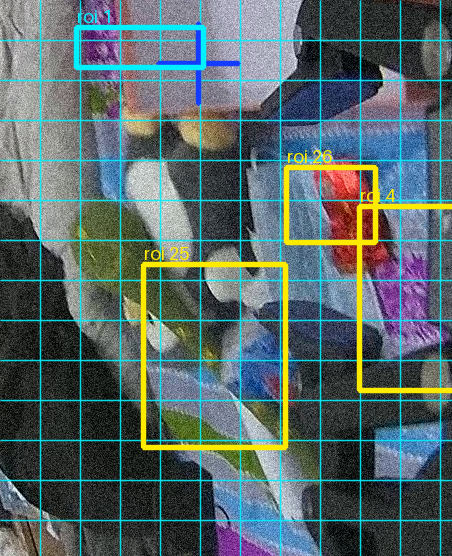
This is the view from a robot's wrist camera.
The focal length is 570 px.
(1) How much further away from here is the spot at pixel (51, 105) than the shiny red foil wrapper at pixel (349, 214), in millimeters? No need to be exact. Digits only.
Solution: 274
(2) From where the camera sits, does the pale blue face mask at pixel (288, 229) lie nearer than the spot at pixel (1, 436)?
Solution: Yes.
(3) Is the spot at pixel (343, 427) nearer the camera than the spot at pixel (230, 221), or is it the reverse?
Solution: spot at pixel (343, 427)
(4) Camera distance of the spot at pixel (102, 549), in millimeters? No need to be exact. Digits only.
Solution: 1079
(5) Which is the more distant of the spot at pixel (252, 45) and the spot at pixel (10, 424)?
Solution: spot at pixel (10, 424)
